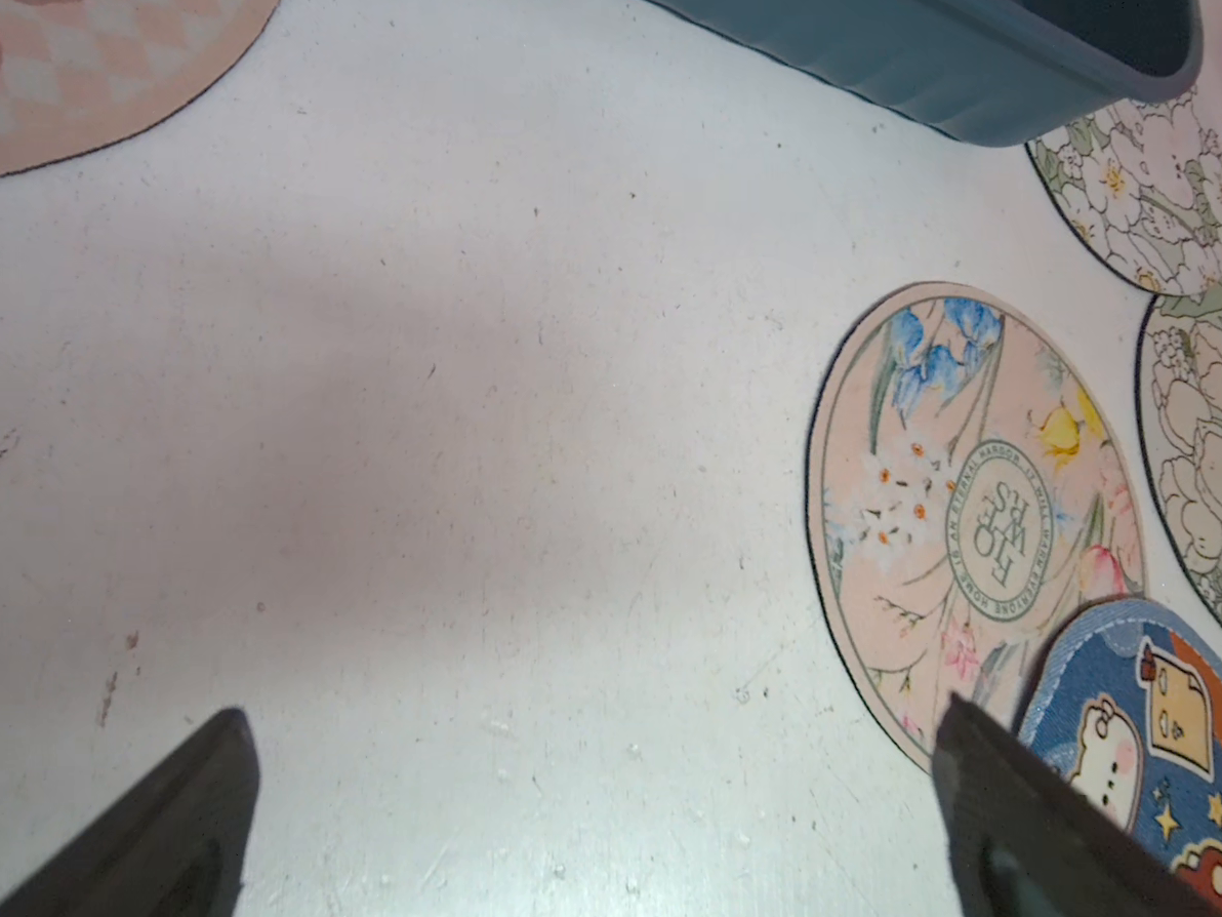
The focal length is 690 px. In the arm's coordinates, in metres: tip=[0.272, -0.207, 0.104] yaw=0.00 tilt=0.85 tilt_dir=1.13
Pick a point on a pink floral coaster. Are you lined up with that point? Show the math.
Pink floral coaster: pixel (969, 485)
Going straight down, the gripper lands at: (430, 666)
Error right in the picture ~ 0.200 m
Error up in the picture ~ 0.050 m
Picture right, in the arm's axes = (cos(yaw), sin(yaw)) = (cos(0.00), sin(0.00)) = (1.000, 0.000)
Picture up, in the arm's axes = (-sin(yaw), cos(yaw)) = (0.000, 1.000)
Move = error right * picture right + error up * picture up = 0.200 * (1.000, 0.000) + 0.050 * (0.000, 1.000) = (0.200, 0.050) m
Goal = tip + move = (0.272, -0.207) + (0.200, 0.050) = (0.472, -0.157) m
Distance to move = sqrt(0.200**2 + 0.050**2) = 0.206 m
Lined up (within 0.02 m)? 0.206 >= 0.02, so no
